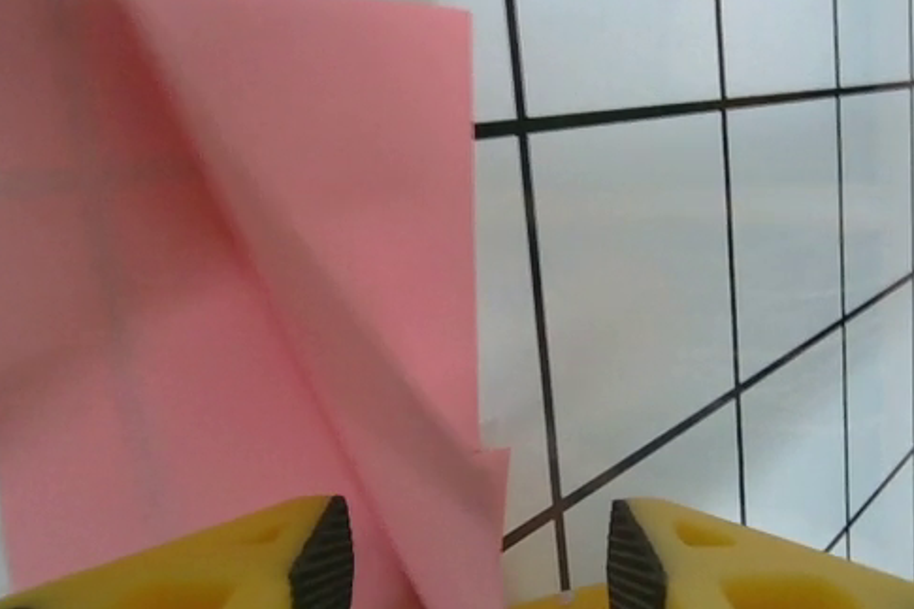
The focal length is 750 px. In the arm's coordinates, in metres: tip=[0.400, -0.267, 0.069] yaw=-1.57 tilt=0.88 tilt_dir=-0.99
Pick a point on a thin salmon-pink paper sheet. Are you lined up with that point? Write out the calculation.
Thin salmon-pink paper sheet: at (215, 178)
Spot straight below the gripper: (251, 442)
Offset right in the picture ≈ -0.007 m
Offset up in the picture ≈ 0.047 m
Picture right, in the arm's axes = (cos(yaw), sin(yaw)) = (cos(-1.57), sin(-1.57)) = (0.001, -1.000)
Picture up, in the arm's axes = (-sin(yaw), cos(yaw)) = (1.000, 0.001)
Move = offset right · picture right + offset up · picture up = -0.007 · (0.001, -1.000) + 0.047 · (1.000, 0.001) = (0.047, 0.007) m
Target = tip + move = (0.400, -0.267) + (0.047, 0.007) = (0.447, -0.260) m
Length of the move = √(0.047² + 0.007²) = 0.048 m
Lined up (within 0.02 m)? 0.048 ≥ 0.02, so no
